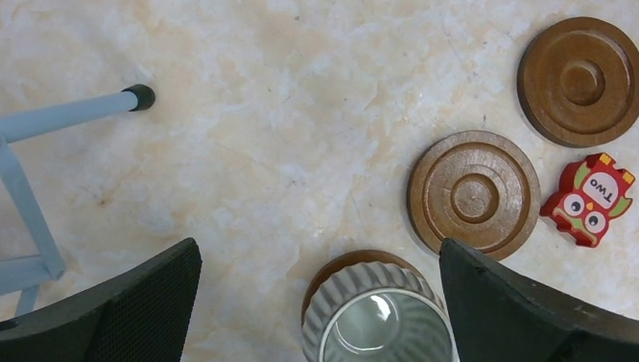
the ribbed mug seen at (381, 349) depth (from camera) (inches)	12.6
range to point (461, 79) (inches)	13.8
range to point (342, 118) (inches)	13.4
